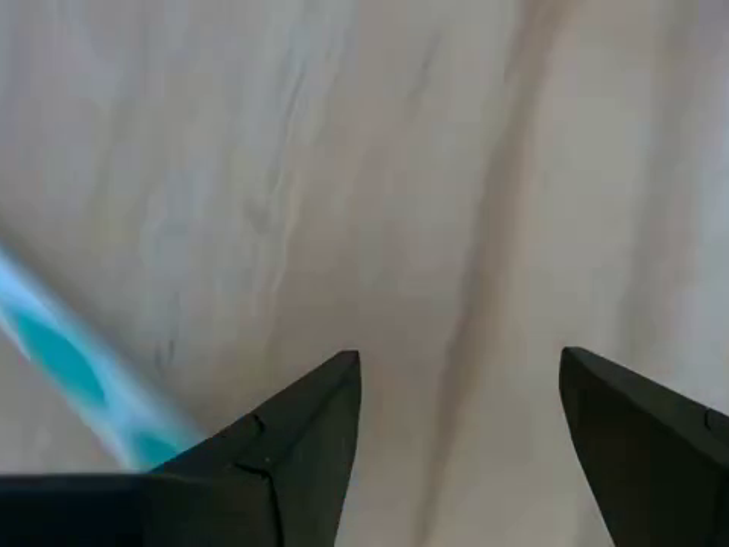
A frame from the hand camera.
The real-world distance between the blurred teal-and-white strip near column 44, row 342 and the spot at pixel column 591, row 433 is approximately 109 mm.
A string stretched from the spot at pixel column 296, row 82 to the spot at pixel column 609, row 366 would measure 99 mm.
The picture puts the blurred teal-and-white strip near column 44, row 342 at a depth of 106 mm.
